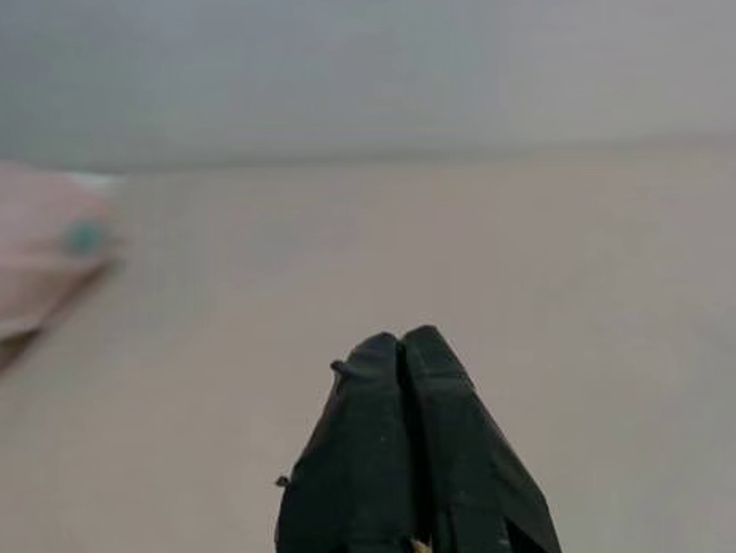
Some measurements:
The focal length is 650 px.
**delta depth the spot at pixel <147, 80> vs the spot at pixel <15, 510>? In inches, please. Use a full sentence.**
The spot at pixel <147, 80> sits deeper in the scene than the spot at pixel <15, 510>, by 17.2 inches.

**how far away is the spot at pixel <470, 161> from the camera in this shot
In inches, please. Use a full sentence.**
The z-distance from the camera to the spot at pixel <470, 161> is 32.9 inches.

**At what distance from the camera does the spot at pixel <120, 91> appear? In inches, please. Use a full sentence.**
Relative to the camera, the spot at pixel <120, 91> sits at a depth of 34.0 inches.

**Of the spot at pixel <414, 550> and the spot at pixel <74, 321>, which is a longer way from the camera? Use a full sentence.**
From the camera's viewpoint, the farther of the spot at pixel <414, 550> and the spot at pixel <74, 321> is the spot at pixel <74, 321>.

**Camera distance of the spot at pixel <262, 23>? In inches, please. Use a full sentence.**
The estimated depth of the spot at pixel <262, 23> from the camera is 31.8 inches.

**How much distance lies between the spot at pixel <15, 510> and the spot at pixel <414, 550>, point to point? In inches, please. Use a full sentence.**
The segment joining the spot at pixel <15, 510> and the spot at pixel <414, 550> has a length of 17.5 inches.

**What is the true 3D distance from the spot at pixel <120, 91> to the spot at pixel <470, 161>? In inches, please. Use a full sentence.**
The spot at pixel <470, 161> lies at a distance from the spot at pixel <120, 91> of about 19.0 inches.

**Quick check: how far is the spot at pixel <147, 80> from the spot at pixel <262, 23>? In inches, please. Use a full sentence.**
As the crow flies, the spot at pixel <147, 80> to the spot at pixel <262, 23> is 7.0 inches.

